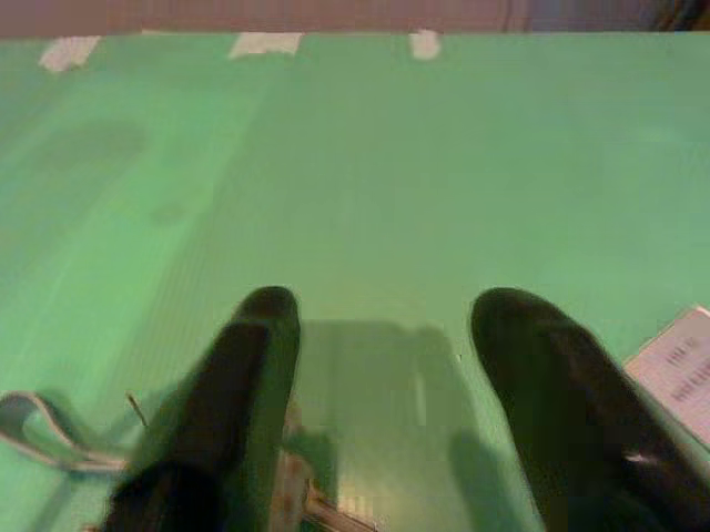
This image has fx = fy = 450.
Input: I'd like the distance from the camera to point x=452, y=204. A rough figure will do.
Output: 0.21m
Input: Looking at this photo, what's the depth of point x=129, y=145? A rough figure will do.
Output: 0.25m
Input: From the camera's point of view, which is nearer: point x=639, y=61 or point x=416, y=481?
Output: point x=416, y=481
Input: Say the depth of point x=100, y=420. A rough figure will do.
Output: 0.16m
Input: depth from camera for point x=358, y=304
A rough figure will do.
Output: 0.18m
Input: What's the z-distance of point x=422, y=111 from the camera? A rough figure will do.
Output: 0.26m
